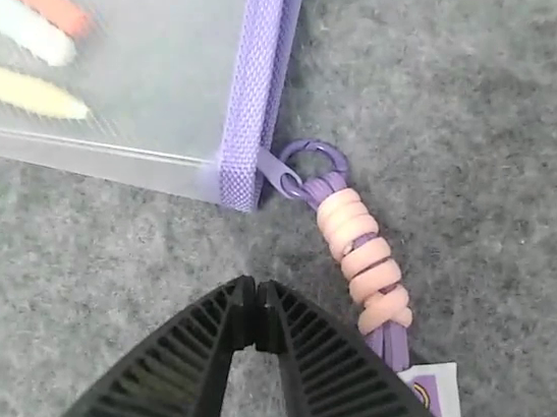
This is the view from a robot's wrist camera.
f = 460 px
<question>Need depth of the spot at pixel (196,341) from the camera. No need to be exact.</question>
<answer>That's 10 centimeters.</answer>
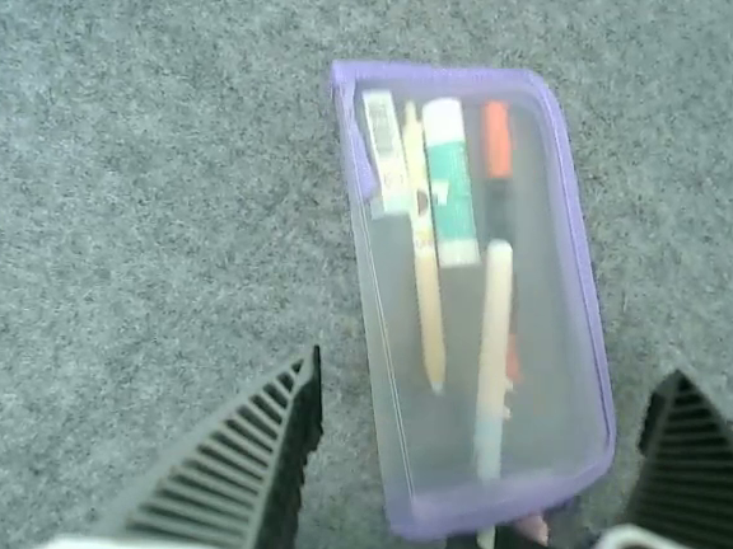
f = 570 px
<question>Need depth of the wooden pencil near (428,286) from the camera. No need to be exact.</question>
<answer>That's 28 centimeters.</answer>
